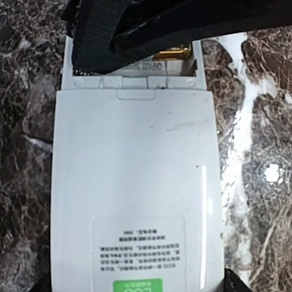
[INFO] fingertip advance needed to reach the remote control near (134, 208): 0.7 cm
